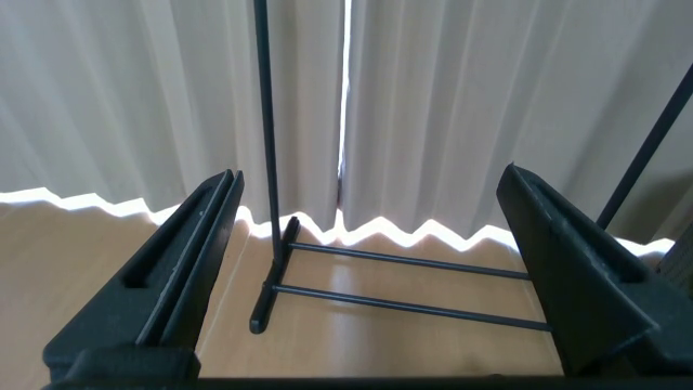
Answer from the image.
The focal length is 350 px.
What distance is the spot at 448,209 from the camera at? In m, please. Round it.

1.06 m

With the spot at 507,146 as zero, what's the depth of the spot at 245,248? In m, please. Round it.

0.14 m

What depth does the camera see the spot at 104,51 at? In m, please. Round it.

0.85 m

